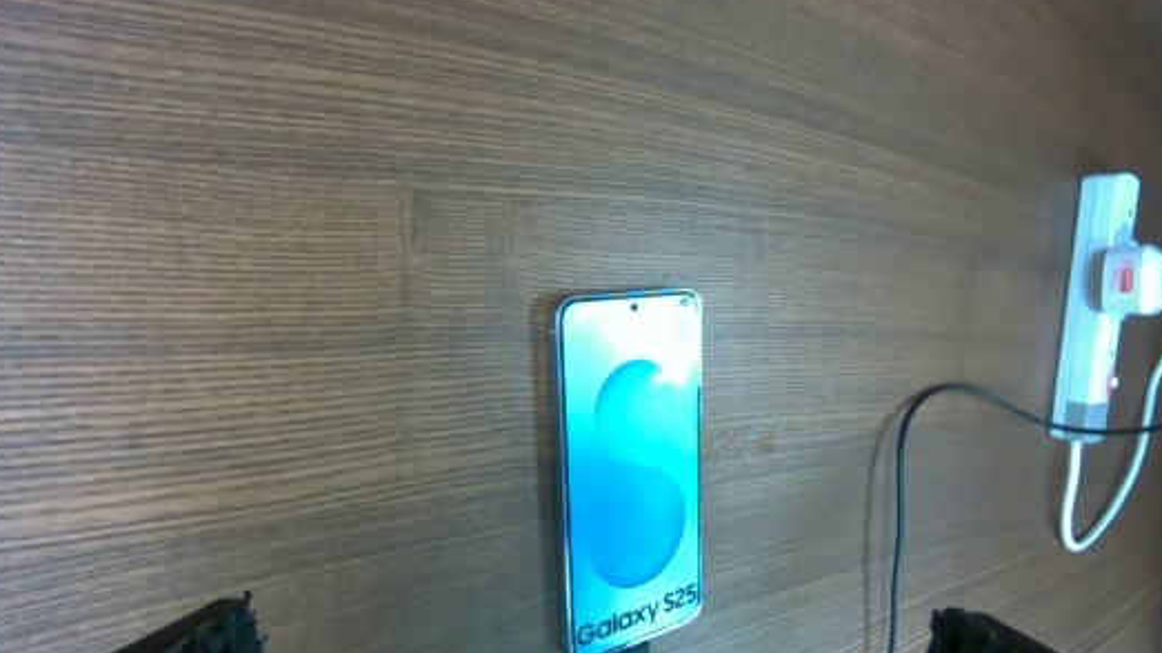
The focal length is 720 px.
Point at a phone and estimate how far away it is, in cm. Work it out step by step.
Location: (625, 334)
Edges: (625, 294), (641, 640)
Apparent size = √((641 - 625)² + (640 - 294)²) = 346 px
Real size ≈ 14.4 cm
Distance from the camera = focal length × real size / apparent size = 720 × 14.4 / 346 = 30.0 cm
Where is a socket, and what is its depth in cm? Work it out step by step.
Location: (1085, 385)
Edges: (1080, 426), (1111, 175)
Apparent size = √((1111 - 1080)² + (426 - 175)²) = 253 px
Real size ≈ 18.9 cm
Distance from the camera = focal length × real size / apparent size = 720 × 18.9 / 253 = 53.8 cm
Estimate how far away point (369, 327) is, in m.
0.23
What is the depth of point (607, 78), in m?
0.27
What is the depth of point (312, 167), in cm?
21.0
